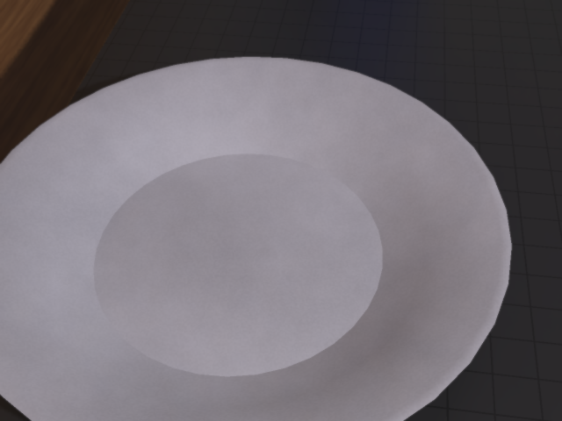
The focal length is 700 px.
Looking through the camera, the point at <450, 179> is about 0.246 m away.
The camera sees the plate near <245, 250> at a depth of 0.245 m.
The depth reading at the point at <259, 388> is 0.204 m.
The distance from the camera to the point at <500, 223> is 0.224 m.
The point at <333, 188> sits 0.265 m from the camera.
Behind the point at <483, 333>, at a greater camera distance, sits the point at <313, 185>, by 0.071 m.
